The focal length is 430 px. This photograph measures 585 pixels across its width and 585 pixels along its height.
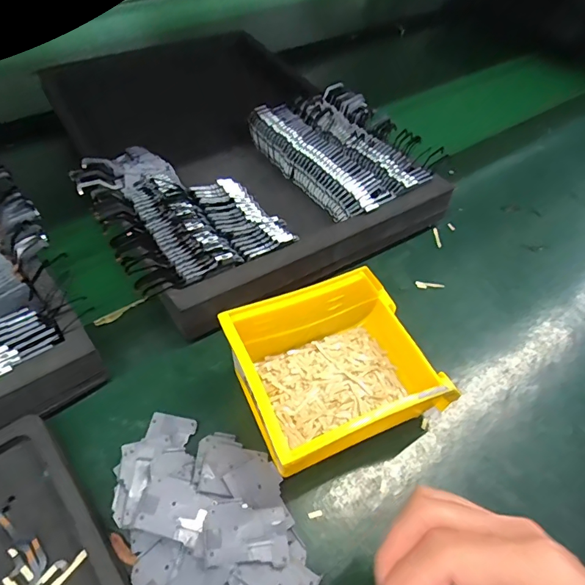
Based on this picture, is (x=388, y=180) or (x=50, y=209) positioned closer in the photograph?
(x=388, y=180)

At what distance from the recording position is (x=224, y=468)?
285 mm

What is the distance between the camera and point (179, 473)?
0.913 ft

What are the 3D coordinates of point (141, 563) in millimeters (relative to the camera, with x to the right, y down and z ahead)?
(-90, 162, 258)

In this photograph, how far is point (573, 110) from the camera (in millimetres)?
549

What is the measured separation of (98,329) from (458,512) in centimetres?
29.4

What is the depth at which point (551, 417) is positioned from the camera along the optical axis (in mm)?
339

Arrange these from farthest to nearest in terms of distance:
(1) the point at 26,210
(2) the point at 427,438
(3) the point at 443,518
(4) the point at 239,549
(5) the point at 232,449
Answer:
(1) the point at 26,210
(2) the point at 427,438
(5) the point at 232,449
(4) the point at 239,549
(3) the point at 443,518

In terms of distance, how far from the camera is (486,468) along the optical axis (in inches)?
12.38

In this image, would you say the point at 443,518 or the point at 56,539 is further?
the point at 56,539

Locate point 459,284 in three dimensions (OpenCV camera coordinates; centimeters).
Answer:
(16.1, -0.8, 41.8)

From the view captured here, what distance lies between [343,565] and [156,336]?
21.5 cm

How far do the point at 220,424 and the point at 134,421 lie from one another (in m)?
0.064

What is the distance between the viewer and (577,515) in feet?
0.970

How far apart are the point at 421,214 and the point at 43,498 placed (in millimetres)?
382

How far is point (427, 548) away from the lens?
0.169 metres

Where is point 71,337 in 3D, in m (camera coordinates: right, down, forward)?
(-0.154, 0.031, 0.302)

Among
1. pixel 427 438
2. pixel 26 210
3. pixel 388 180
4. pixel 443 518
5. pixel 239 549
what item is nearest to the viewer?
pixel 443 518

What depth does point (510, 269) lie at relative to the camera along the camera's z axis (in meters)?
0.428

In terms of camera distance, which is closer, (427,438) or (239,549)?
(239,549)

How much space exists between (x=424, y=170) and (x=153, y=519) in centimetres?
37.7

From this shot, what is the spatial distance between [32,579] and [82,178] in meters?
0.308

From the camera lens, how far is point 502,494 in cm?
30.7
